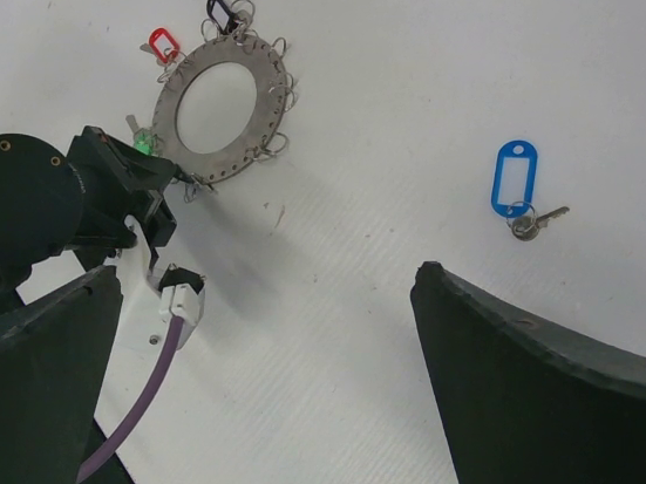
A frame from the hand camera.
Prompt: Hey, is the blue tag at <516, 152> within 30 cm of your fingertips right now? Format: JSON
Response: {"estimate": true}

